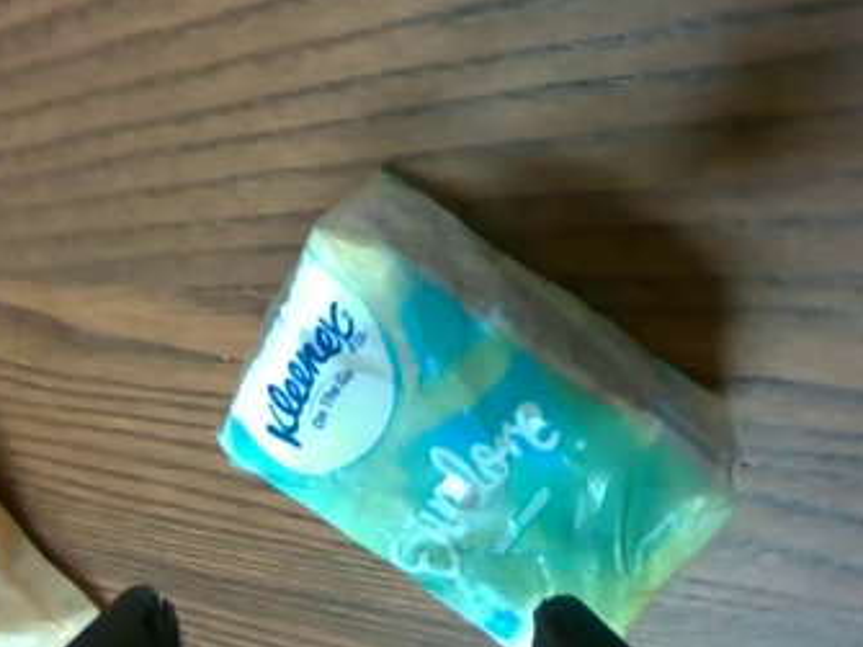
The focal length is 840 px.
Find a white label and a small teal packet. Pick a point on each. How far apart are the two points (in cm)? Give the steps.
White label: pixel (315, 398), depth ≈ 13.1 cm
Small teal packet: pixel (459, 413), depth ≈ 12.1 cm
Gap in the image plane ≈ 2.2 cm
Depth gap = 13.1 − 12.1 = 1.0 cm
Straight-line distance = √(gap in the image plane² + depth gap²) = √(2.2² + 1.0²) = 2.4 cm
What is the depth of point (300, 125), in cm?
14.7
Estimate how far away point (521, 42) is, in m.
0.128
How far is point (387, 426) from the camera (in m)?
0.126
